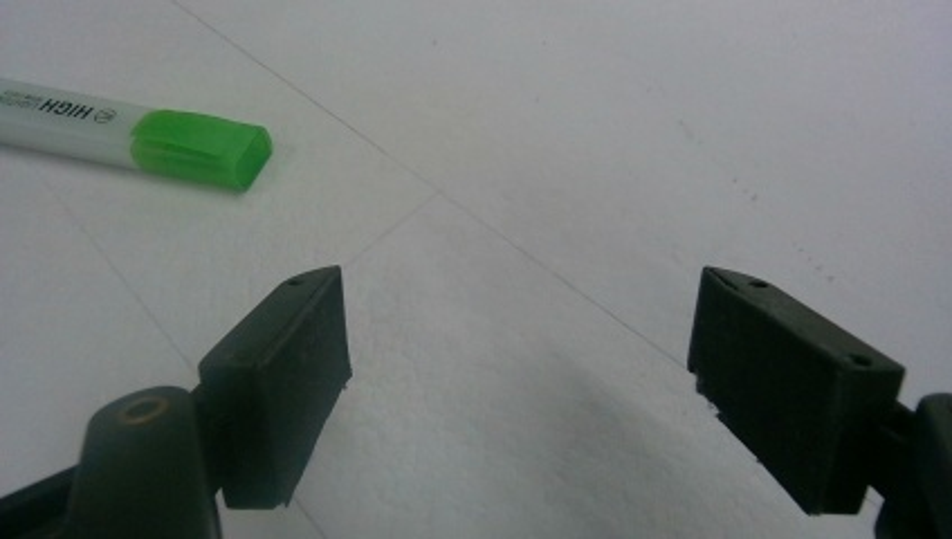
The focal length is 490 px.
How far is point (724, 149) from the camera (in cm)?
17.8
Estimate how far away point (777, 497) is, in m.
0.117
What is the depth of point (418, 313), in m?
0.144
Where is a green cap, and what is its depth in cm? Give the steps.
Position in the image: (203, 149)
Endpoints: (194, 178), (206, 117)
Apparent size = sqrt((206 - 194)^2 + (178 - 117)^2) = 62 px
True size ≈ 2.2 cm
Distance from the camera = focal length * true size / apparent size = 490 * 2.2 / 62 = 17.4 cm
